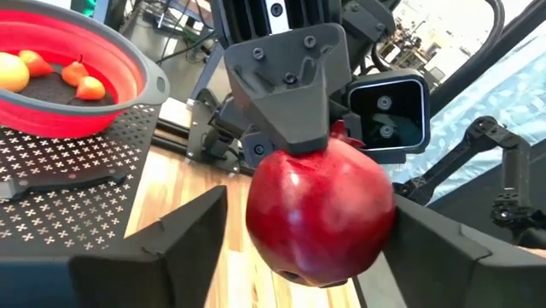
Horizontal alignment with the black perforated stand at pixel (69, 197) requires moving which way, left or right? left
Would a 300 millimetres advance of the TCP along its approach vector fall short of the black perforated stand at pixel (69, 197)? no
